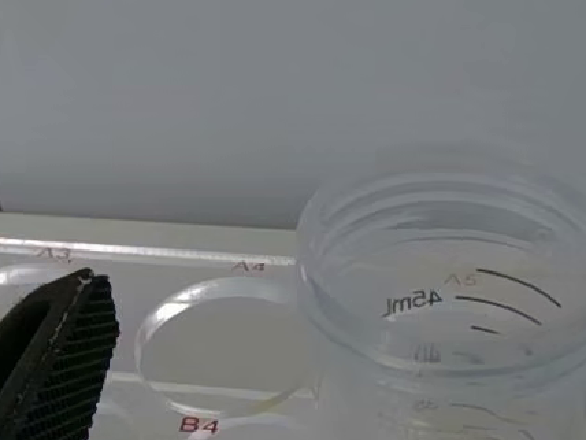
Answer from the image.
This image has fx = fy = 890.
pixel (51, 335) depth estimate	10 cm.
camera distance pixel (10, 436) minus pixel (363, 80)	-18 cm.
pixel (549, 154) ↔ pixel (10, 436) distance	21 cm.
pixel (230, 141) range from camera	29 cm.
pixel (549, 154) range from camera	27 cm.
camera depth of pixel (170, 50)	27 cm.
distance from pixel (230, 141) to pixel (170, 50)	3 cm.
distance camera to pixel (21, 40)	28 cm.
